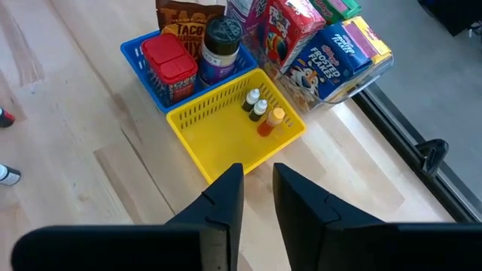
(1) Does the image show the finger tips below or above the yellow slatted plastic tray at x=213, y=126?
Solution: below
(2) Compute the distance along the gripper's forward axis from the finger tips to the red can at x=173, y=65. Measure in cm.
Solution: roughly 20.2cm
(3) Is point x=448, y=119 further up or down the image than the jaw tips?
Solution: up
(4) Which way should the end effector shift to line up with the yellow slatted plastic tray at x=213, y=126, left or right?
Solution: left
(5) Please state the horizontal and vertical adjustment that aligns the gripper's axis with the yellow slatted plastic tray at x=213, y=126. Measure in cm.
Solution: left by 5.0cm, down by 6.1cm
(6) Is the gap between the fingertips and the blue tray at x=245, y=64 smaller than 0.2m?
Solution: no
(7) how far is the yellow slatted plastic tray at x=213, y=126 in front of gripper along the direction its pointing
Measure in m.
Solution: roughly 0.245m
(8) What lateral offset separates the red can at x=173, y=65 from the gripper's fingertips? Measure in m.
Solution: left by 0.089m
